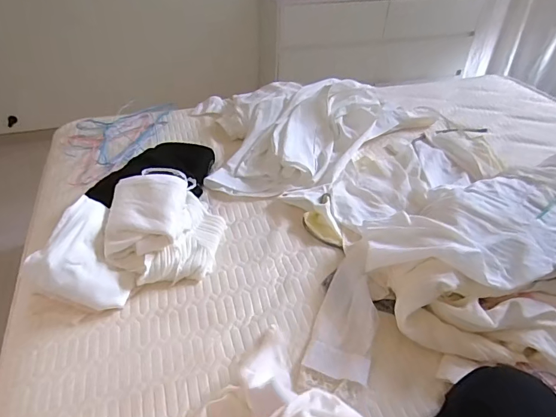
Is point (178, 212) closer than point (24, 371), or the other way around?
point (24, 371)

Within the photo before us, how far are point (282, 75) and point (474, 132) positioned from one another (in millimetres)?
1274

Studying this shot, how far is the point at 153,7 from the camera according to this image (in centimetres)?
234.8

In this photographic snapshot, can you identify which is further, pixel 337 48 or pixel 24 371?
pixel 337 48

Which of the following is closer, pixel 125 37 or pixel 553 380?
pixel 553 380

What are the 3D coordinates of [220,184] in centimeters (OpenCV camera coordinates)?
(-14.7, -6.1, 100.7)

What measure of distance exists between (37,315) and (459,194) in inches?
32.41

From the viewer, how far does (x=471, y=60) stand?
2.36 meters

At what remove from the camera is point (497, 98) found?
1432 mm

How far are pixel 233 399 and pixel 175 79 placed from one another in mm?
2299

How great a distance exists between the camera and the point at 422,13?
2064 mm

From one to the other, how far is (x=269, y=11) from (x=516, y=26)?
1.43 metres

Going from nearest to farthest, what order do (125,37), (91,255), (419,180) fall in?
(91,255)
(419,180)
(125,37)

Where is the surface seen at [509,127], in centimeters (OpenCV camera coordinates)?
(74.1, -26.1, 130.9)

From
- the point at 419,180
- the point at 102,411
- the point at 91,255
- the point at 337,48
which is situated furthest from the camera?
the point at 337,48

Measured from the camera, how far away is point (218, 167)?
1059 millimetres

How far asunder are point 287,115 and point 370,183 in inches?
12.58

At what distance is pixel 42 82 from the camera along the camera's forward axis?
7.648ft

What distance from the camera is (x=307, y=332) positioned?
702 millimetres

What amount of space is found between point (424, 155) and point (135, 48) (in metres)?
2.02

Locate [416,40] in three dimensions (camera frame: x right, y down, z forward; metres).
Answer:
(0.733, -0.892, 2.153)

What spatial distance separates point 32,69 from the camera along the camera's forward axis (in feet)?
7.54

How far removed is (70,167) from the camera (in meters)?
1.06
